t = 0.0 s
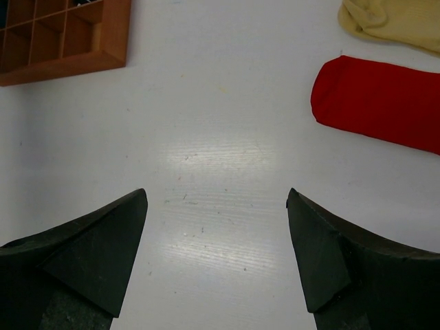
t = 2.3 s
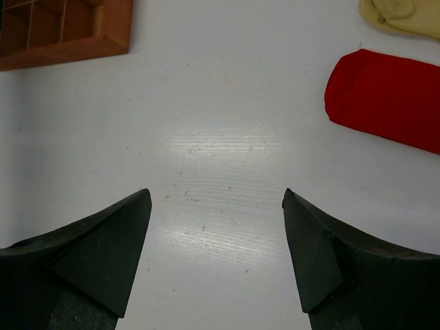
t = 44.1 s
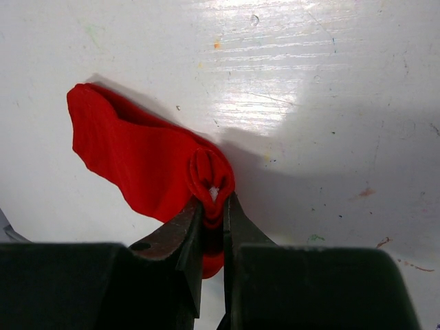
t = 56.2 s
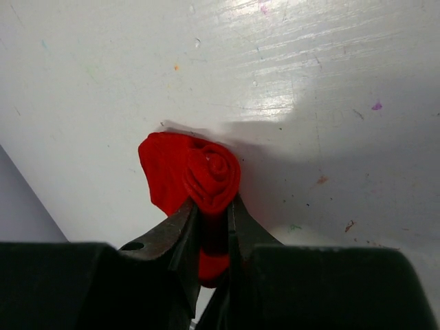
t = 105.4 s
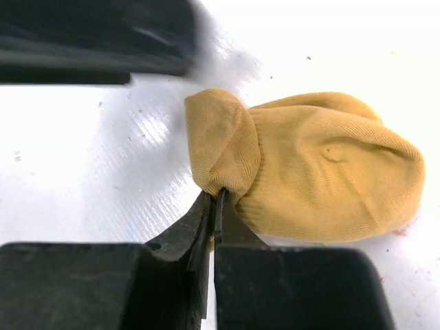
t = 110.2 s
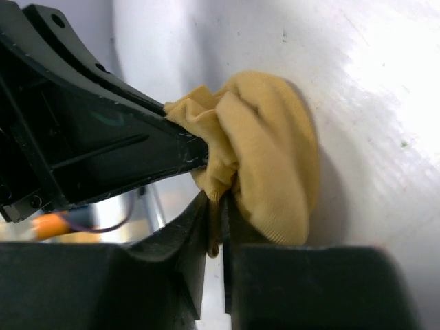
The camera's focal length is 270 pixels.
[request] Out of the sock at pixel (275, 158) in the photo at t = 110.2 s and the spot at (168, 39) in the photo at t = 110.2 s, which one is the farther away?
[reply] The spot at (168, 39) in the photo at t = 110.2 s is farther.
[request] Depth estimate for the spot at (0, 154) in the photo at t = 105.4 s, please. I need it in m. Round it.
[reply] 0.21 metres or so.
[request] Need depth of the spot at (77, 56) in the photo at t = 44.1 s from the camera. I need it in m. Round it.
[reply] Its depth is about 0.18 metres.
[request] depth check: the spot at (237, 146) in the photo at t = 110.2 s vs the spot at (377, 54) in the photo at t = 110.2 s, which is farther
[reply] The more distant is the spot at (237, 146) in the photo at t = 110.2 s.
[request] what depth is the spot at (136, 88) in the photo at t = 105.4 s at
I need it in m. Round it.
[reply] The camera is 0.18 metres from the spot at (136, 88) in the photo at t = 105.4 s.
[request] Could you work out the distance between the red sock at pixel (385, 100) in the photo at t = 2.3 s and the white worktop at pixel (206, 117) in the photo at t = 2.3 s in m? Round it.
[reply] Looks like 0.20 metres.
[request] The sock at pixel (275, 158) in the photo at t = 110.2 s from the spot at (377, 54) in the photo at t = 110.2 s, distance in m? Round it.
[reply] ~0.04 metres
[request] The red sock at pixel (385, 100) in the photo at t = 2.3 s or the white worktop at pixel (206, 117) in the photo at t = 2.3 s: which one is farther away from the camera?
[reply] The white worktop, by depth.
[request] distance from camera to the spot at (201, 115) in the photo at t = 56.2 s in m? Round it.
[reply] Roughly 0.15 metres from the viewpoint.
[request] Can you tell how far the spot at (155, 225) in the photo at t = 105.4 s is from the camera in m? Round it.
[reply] Estimated at 0.17 metres.
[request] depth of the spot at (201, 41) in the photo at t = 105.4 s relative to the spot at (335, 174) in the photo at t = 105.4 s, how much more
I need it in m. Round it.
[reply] Depth difference is 0.05 metres.
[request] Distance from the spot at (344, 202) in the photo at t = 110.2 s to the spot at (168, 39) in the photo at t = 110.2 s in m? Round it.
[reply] Around 0.21 metres, point to point.
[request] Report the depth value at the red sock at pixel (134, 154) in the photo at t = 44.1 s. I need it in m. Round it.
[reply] It's 0.17 metres away.
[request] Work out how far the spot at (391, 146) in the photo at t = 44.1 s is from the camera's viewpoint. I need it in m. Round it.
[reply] I'd estimate 0.10 metres.
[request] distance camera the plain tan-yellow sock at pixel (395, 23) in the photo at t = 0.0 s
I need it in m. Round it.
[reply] 0.28 metres or so.
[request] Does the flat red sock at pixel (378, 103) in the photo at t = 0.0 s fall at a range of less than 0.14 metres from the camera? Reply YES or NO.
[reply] NO
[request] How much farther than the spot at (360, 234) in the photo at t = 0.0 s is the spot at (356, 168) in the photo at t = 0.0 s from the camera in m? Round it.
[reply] Depth difference is 0.21 metres.
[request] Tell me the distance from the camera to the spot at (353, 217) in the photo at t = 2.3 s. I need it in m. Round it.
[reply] 0.28 metres, roughly.
